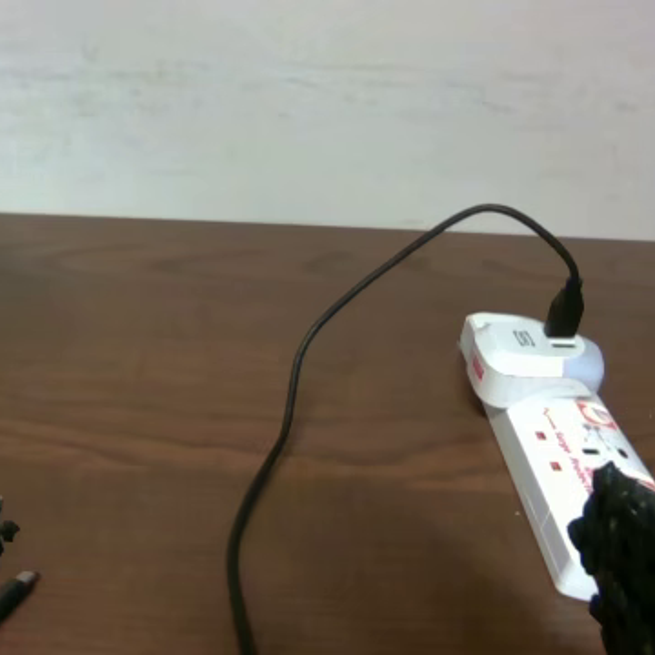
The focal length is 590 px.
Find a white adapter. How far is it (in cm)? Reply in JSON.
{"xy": [535, 373], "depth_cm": 33.6}
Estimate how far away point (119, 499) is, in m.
0.308
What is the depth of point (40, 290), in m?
0.494
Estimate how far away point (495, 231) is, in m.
0.616
